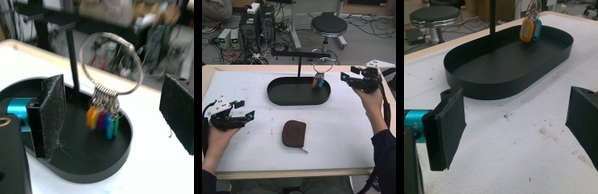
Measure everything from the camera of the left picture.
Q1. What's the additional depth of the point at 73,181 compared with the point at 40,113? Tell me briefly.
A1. Around 0.174 meters, I think.

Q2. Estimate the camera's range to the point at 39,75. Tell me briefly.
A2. It's roughly 0.494 meters from the lens.

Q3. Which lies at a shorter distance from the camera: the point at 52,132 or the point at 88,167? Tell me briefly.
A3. The nearer one is the point at 52,132.

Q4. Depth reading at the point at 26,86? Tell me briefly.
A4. Roughly 0.417 meters.

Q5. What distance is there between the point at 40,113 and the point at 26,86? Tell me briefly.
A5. 0.371 meters or so.

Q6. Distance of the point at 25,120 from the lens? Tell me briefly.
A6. Around 0.083 meters.

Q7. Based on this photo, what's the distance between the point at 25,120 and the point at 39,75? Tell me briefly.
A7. Around 0.436 meters.

